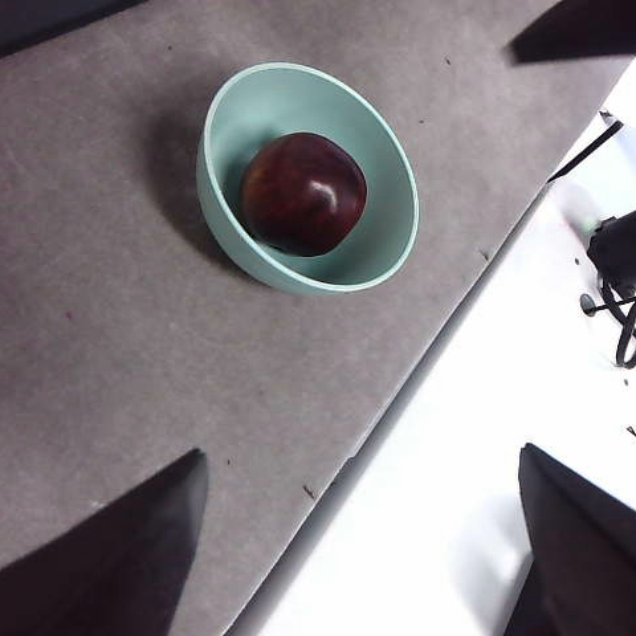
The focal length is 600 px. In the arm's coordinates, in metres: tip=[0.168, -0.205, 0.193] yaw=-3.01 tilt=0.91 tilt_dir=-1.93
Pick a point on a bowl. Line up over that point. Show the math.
Bowl: at (273, 100)
Where the gripper would land: (158, 526)
Gap right in the picture ≈ 0.020 m
Gap up in the picture ≈ 0.210 m
Picture right, in the arm's axes = (cos(yaw), sin(yaw)) = (cos(-3.01), sin(-3.01)) = (-0.991, -0.131)
Picture up, in the arm's axes = (-sin(yaw), cos(yaw)) = (0.131, -0.991)
Move = gap right × picture right + gap up × picture up = 0.020 × (-0.991, -0.131) + 0.210 × (0.131, -0.991) = (0.008, -0.211) m
Goal = tip + move = (0.168, -0.205) + (0.008, -0.211) = (0.176, -0.416) m
Distance to move = √(0.008² + (-0.211)²) = 0.211 m
Lined up before the move (within 0.02 m)? 0.211 ≥ 0.02, so no
